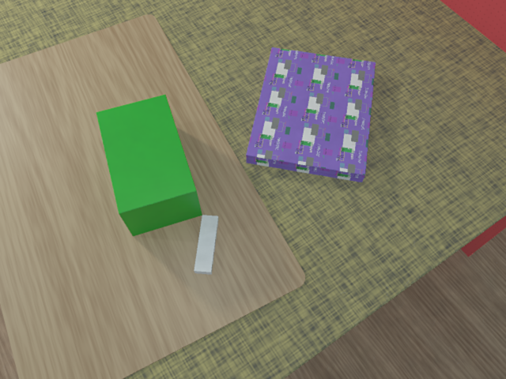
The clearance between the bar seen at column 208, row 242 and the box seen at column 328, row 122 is 114 millimetres.
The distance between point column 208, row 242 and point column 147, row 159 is 155 millimetres.
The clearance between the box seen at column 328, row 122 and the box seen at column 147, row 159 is 98 millimetres.
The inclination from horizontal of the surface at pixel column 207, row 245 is 0°.
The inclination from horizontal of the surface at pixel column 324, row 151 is 0°.
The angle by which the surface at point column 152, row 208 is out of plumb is 1°.
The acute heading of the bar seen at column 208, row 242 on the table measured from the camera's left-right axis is 85°.
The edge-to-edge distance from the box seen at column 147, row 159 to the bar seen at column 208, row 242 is 5 millimetres.
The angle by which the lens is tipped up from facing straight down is 28°.
